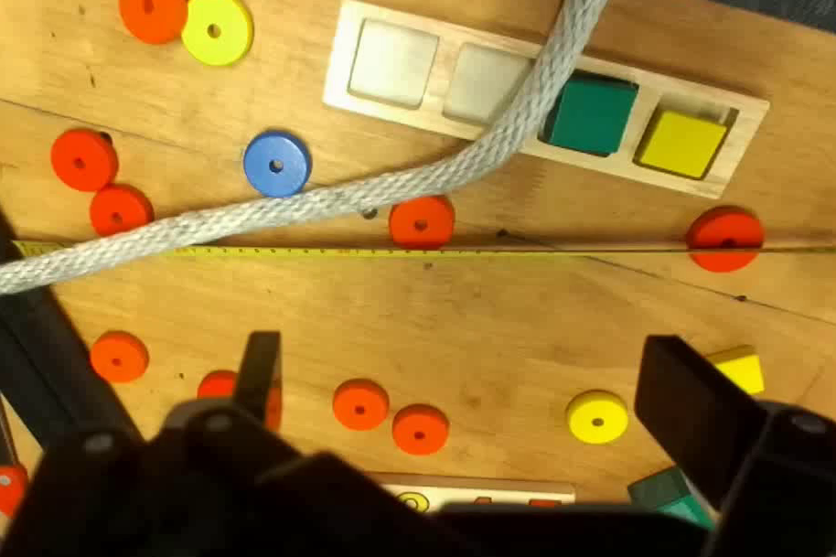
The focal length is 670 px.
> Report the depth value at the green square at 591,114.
326 millimeters
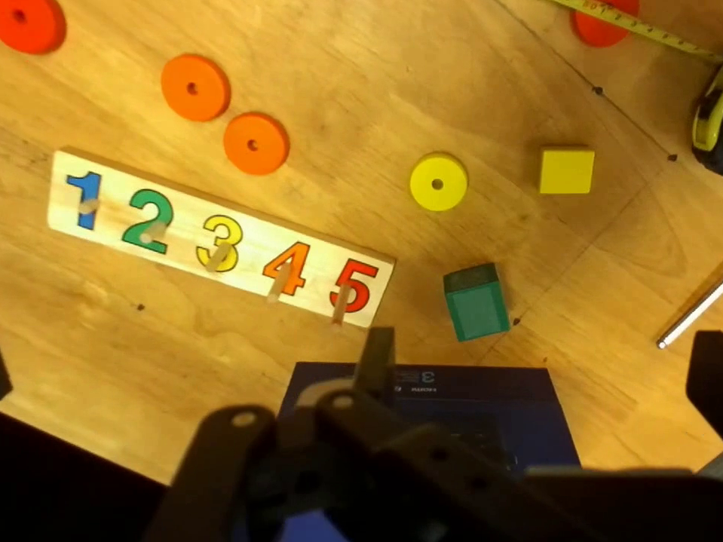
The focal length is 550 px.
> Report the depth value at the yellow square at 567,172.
345 millimeters
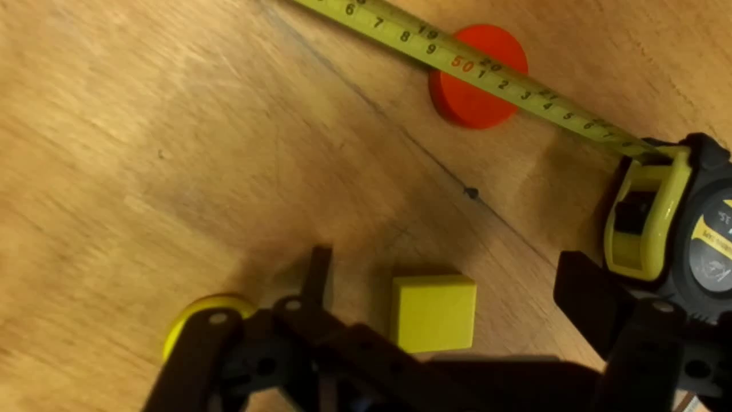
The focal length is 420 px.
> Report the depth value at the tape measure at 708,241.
157 millimeters
